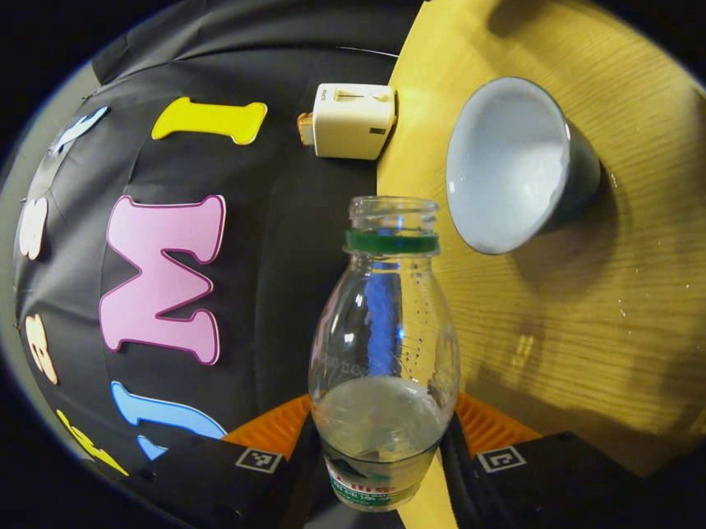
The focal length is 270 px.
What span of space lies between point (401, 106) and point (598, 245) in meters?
0.49

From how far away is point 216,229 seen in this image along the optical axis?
1.569 feet

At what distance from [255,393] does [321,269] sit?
0.31 meters

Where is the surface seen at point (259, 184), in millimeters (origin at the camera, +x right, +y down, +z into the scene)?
(-206, -195, 528)

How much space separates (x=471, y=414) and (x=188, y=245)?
53.4 centimetres

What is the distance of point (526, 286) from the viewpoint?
0.13 meters

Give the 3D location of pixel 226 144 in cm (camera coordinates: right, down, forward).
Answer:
(-31.0, -31.8, 51.9)

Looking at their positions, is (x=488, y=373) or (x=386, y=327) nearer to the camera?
(x=386, y=327)

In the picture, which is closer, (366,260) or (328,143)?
(366,260)

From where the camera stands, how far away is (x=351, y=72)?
2.141 feet

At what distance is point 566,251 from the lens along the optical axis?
10.1 cm

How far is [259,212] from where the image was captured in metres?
0.52

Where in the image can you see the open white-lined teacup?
(509,163)

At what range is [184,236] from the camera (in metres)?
0.45

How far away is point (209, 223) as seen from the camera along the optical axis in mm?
475

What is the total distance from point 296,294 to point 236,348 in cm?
16.9

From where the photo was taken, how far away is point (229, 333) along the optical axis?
44.5 cm
